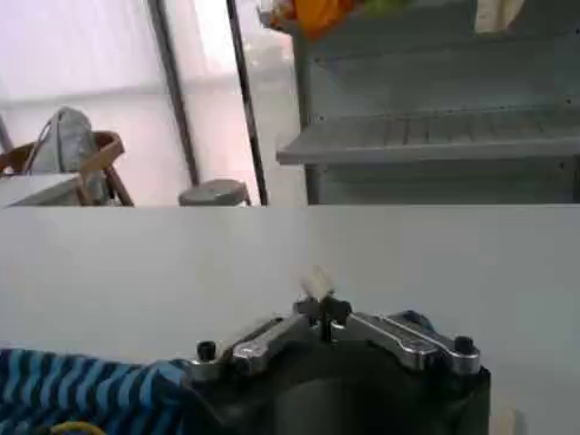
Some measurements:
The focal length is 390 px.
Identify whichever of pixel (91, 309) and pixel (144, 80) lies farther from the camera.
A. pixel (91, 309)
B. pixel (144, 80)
B.
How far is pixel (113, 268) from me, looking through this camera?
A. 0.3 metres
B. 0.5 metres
B.
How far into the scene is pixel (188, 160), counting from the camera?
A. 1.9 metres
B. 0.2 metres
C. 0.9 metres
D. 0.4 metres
A.
